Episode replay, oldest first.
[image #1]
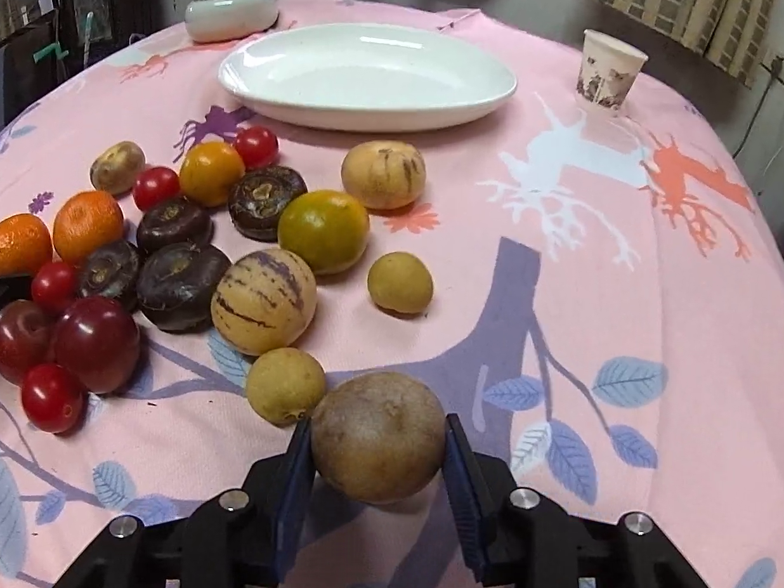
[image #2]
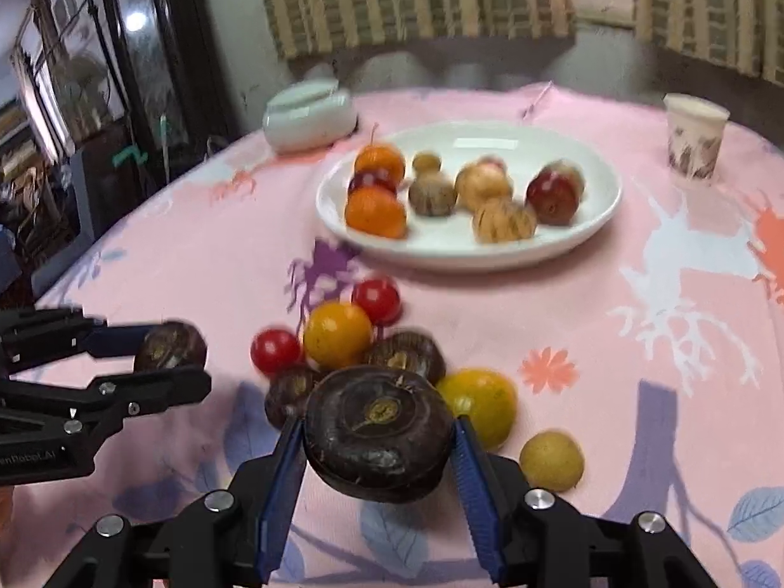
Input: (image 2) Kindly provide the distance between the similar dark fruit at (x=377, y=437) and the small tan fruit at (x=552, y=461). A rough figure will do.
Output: 3 inches.
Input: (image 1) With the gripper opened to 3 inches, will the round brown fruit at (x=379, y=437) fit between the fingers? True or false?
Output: True.
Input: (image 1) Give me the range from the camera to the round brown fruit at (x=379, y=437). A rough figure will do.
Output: 4 inches.
